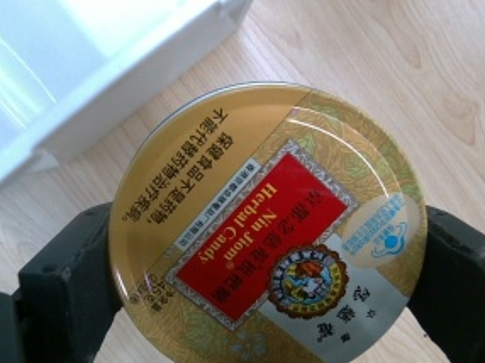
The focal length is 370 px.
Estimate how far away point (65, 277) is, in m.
0.07
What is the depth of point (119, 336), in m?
0.26
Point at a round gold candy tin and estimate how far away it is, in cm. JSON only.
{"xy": [268, 226], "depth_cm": 7.7}
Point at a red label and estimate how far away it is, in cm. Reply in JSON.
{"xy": [289, 209], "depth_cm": 7.6}
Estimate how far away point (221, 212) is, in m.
0.08
